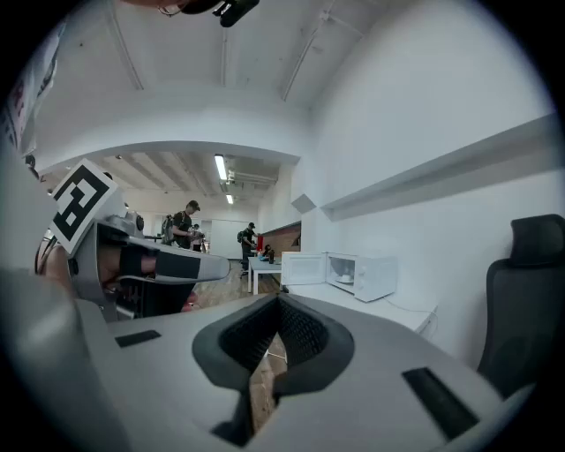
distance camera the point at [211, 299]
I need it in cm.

about 206 centimetres

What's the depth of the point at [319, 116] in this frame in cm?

about 149 centimetres

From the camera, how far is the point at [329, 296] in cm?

about 73 centimetres

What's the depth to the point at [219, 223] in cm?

about 565 centimetres

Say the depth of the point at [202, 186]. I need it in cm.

about 496 centimetres

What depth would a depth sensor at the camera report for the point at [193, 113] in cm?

about 124 centimetres

